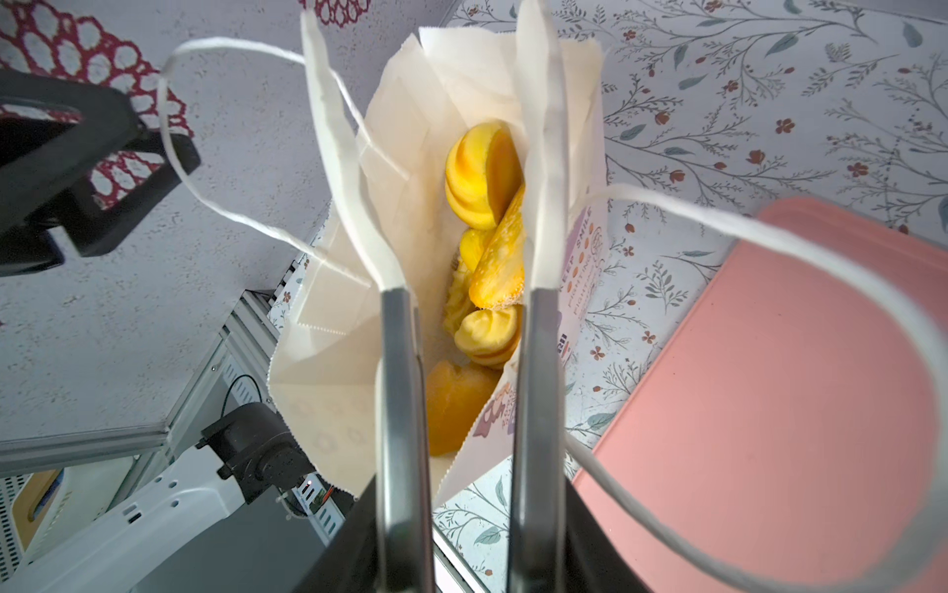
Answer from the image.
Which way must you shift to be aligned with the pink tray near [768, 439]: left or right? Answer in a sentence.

That's right.

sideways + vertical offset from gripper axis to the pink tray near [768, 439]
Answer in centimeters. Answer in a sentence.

Move the gripper 27.1 centimetres to the right and 16.1 centimetres down.

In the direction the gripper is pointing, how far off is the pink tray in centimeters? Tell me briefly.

14.5 centimetres along the approach axis.

